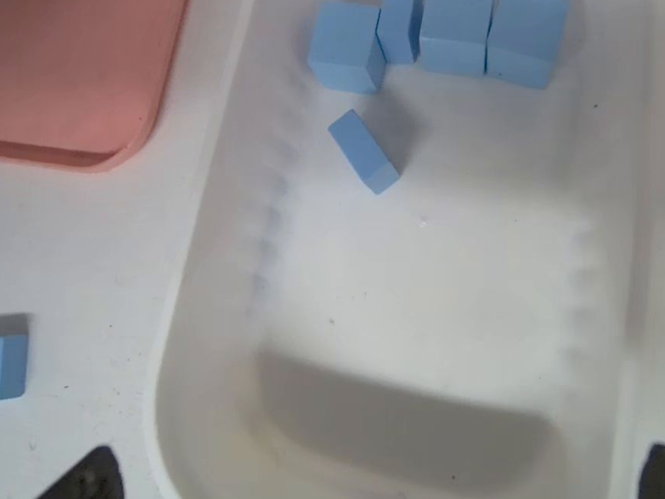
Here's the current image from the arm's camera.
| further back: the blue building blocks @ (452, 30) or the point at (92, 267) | the point at (92, 267) |
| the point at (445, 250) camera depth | 238 mm |
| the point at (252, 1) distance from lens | 209 mm |
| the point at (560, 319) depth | 222 mm |
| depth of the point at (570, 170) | 226 mm |
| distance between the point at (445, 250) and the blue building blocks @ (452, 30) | 93 mm |
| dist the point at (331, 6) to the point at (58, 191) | 183 mm |
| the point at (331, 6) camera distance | 233 mm |
